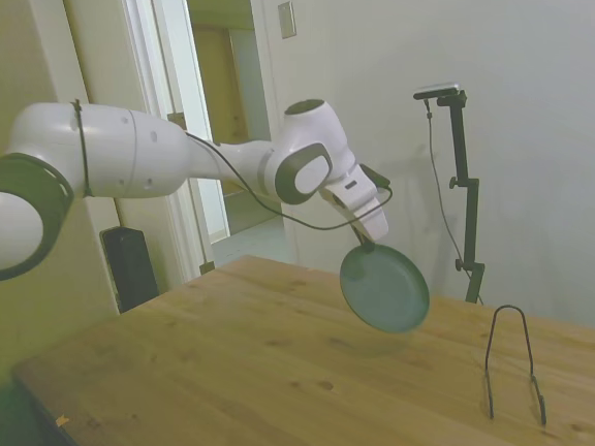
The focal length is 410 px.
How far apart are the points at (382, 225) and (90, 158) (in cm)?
46.0
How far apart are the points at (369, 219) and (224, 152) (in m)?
0.267
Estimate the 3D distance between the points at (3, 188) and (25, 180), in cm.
2.0
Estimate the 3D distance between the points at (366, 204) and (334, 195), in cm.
5.7
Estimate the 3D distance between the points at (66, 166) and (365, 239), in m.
0.547
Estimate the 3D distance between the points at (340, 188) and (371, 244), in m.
0.188
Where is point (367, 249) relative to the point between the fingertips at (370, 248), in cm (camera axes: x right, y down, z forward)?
-0.9, 0.1, -1.4
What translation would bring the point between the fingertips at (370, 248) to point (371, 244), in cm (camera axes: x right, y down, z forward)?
-0.1, -1.0, -1.7
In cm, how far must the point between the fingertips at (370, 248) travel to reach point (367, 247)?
2.1
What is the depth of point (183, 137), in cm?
51.2
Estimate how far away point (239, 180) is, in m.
0.701
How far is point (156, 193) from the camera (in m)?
0.506
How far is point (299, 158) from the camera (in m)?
0.620
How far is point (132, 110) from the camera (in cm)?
48.3
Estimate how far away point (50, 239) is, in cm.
38.0
